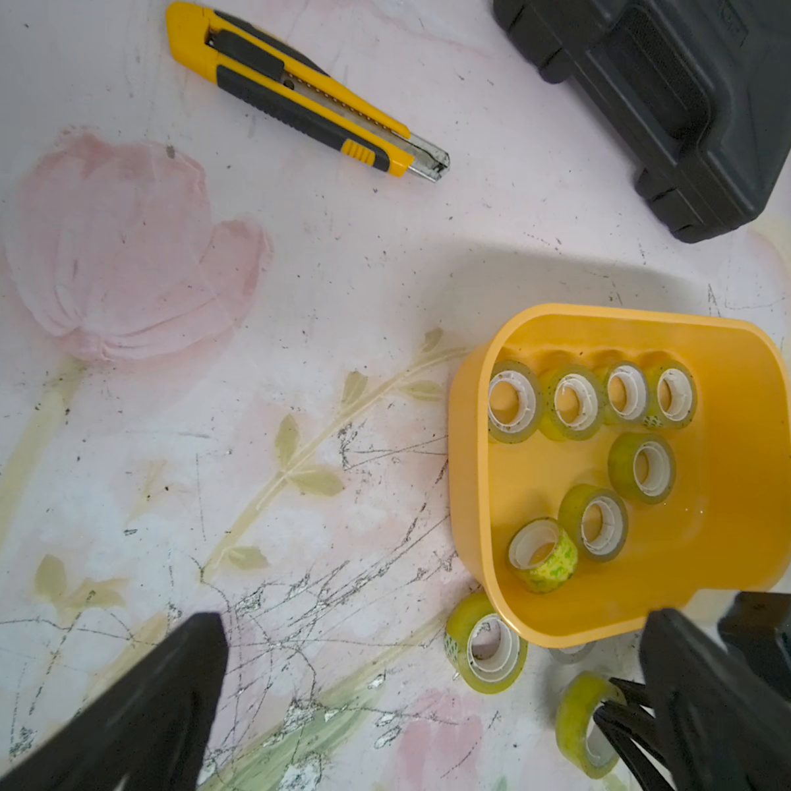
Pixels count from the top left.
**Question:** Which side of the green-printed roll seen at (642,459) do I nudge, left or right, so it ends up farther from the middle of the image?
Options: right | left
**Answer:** left

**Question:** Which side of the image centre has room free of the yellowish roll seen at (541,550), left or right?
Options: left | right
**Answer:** left

